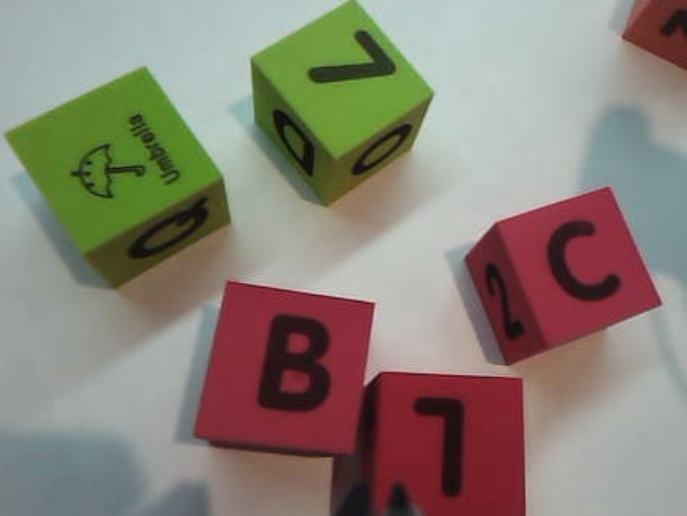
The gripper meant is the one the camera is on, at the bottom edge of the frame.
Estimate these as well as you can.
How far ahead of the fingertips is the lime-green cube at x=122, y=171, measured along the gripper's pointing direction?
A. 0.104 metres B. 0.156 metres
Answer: B.
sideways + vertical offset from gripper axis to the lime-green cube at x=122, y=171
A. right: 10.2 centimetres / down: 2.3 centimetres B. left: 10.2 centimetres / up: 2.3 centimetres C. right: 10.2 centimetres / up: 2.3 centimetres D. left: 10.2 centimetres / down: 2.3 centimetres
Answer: D.
